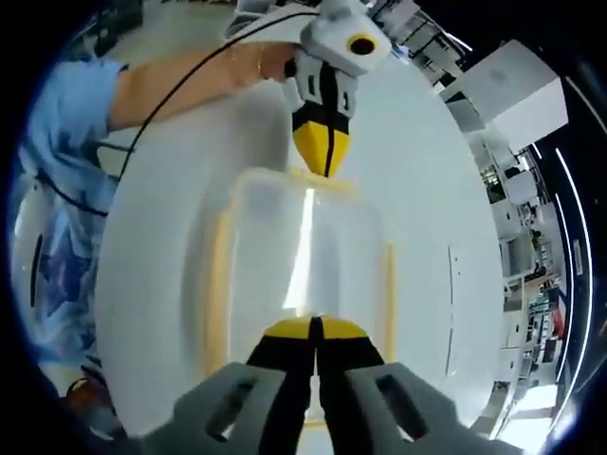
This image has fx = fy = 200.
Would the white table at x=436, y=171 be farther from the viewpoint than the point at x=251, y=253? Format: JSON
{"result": true}
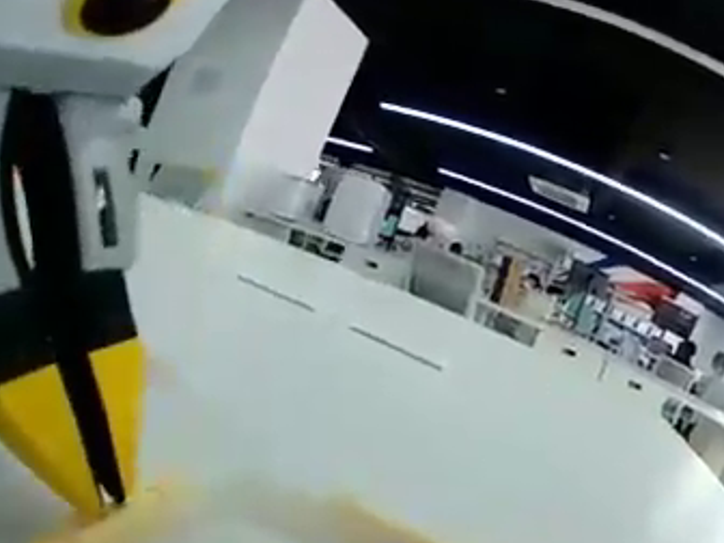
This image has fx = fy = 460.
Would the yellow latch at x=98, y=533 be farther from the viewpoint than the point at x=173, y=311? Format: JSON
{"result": false}
